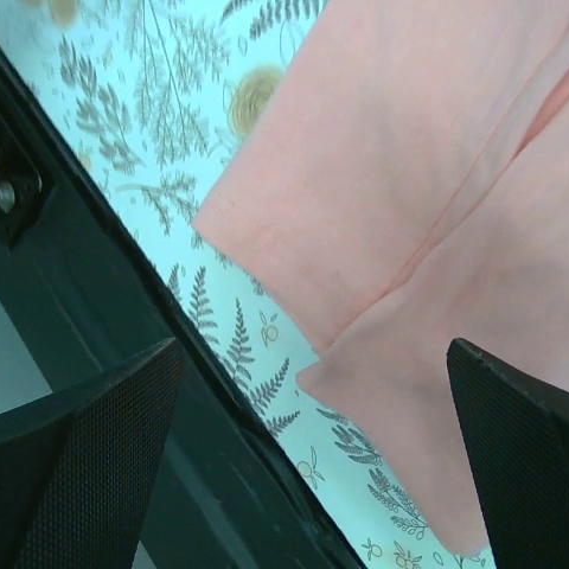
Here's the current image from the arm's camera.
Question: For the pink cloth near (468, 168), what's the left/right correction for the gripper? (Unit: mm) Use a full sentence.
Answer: With respect to the gripper tips, the lateral displacement of the pink cloth near (468, 168) is 64 millimetres to the right.

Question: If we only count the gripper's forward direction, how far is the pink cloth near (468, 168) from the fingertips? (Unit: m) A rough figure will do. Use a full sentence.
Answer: The approach-axis offset between the TCP and the pink cloth near (468, 168) is 0.08 metres.

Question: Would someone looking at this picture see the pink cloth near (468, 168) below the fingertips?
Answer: No.

